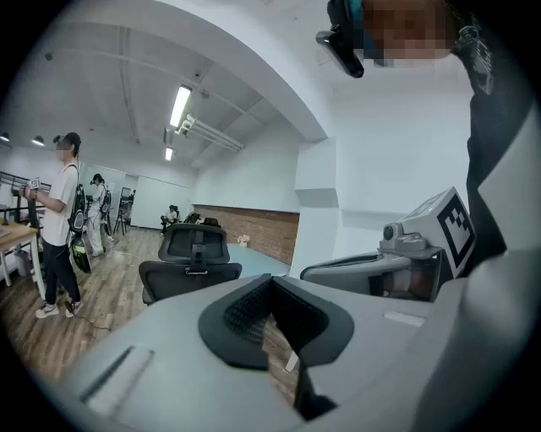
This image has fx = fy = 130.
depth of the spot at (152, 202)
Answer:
Estimated at 4.24 meters.
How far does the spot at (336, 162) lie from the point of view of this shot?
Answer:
It's 1.01 meters away.
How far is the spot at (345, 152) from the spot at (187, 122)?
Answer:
Around 2.71 meters.
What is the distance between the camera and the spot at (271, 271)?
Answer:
Roughly 1.31 meters from the viewpoint.
